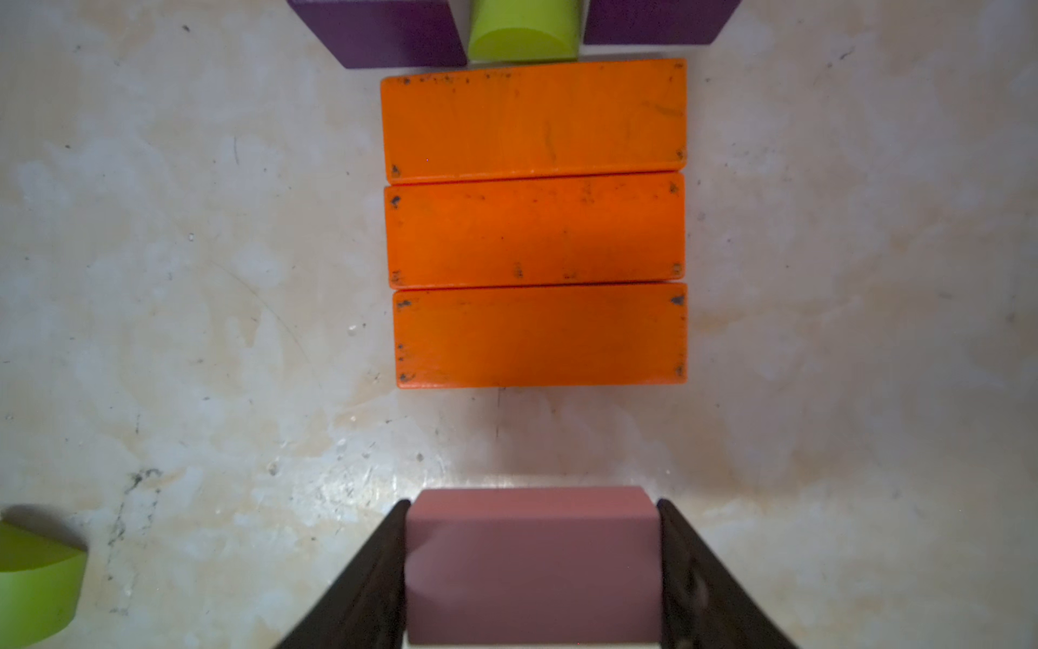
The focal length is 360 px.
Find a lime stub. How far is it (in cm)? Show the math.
Pixel: (523, 31)
Endpoints: (470, 31), (580, 31)
Size in pixels = 580 - 470 = 110 px
Real size ≈ 3.4 cm
Distance = focal length × real size / size in pixels = 360 × 3.4 / 110 = 11.1 cm
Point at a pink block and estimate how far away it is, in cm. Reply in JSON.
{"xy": [533, 566], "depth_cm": 8.1}
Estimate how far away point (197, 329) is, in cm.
13.0
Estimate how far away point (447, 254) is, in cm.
11.3
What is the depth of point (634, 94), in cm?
10.8
